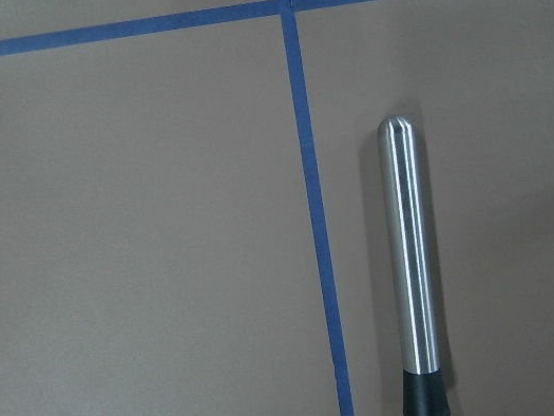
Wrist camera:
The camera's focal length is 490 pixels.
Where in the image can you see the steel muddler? (409, 271)
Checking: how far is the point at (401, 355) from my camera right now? Roughly 35.0 cm.
